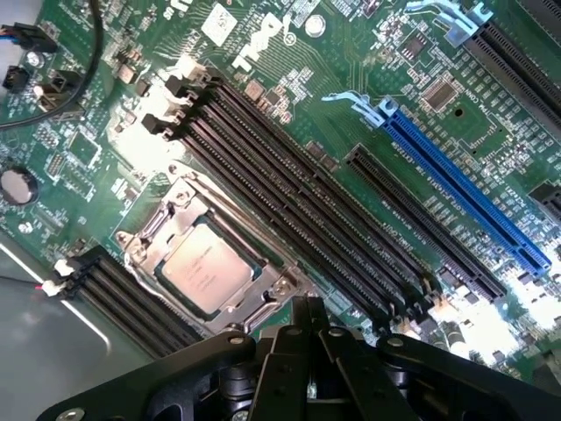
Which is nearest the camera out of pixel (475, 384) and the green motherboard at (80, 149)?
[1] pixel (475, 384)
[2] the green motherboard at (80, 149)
[1] pixel (475, 384)
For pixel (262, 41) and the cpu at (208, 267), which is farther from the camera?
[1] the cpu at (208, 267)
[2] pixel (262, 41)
[1] the cpu at (208, 267)
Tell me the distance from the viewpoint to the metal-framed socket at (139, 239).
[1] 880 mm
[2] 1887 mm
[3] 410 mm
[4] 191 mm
[4] 191 mm
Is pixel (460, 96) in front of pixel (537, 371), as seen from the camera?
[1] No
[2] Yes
[2] Yes
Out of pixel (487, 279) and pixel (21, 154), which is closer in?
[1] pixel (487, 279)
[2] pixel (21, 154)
[1] pixel (487, 279)
